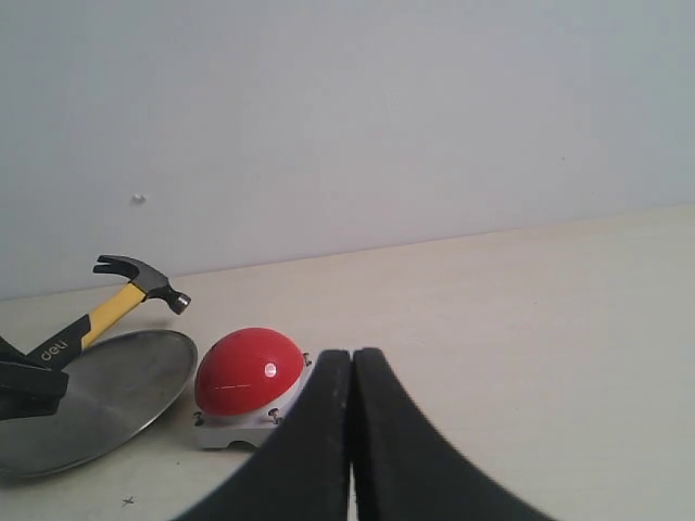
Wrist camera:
What's the camera's distance to the button near (248, 372)?

Somewhere near 16.3 inches.

How far does the spot at pixel (381, 102) lie from the point of view of this shot?

That's 24.8 inches.

I'd like the distance from the camera to the spot at pixel (613, 378).

The spot at pixel (613, 378) sits about 16.1 inches away.

what is distance between the spot at pixel (413, 132) and the button near (248, 372)

My estimate is 14.2 inches.

Quick one: depth of the spot at pixel (433, 317)?

Its depth is about 21.3 inches.

